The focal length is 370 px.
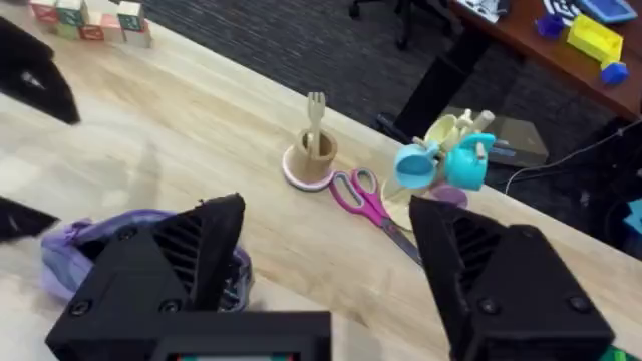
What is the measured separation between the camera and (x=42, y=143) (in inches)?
18.80

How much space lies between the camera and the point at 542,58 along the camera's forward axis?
3.561ft

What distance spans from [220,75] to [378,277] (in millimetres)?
410

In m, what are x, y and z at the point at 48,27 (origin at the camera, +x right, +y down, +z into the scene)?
(-0.418, -0.223, 0.554)

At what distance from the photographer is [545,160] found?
5.781 ft

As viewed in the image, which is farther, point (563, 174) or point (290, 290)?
point (563, 174)

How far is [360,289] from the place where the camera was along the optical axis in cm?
48.2

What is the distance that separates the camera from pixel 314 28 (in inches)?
80.59

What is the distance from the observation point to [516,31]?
1.123 meters

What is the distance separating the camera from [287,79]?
1.786 metres

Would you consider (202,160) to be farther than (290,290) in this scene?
Yes

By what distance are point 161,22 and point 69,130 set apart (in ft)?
4.975

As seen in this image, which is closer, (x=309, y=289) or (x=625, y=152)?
(x=309, y=289)

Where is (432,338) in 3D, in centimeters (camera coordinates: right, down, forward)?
(13.8, 21.1, 47.2)

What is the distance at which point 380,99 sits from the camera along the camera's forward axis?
1.871 meters

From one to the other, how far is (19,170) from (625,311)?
87.6 cm

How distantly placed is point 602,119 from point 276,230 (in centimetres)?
249.9

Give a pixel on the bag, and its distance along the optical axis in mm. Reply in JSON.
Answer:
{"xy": [90, 250], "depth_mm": 353}
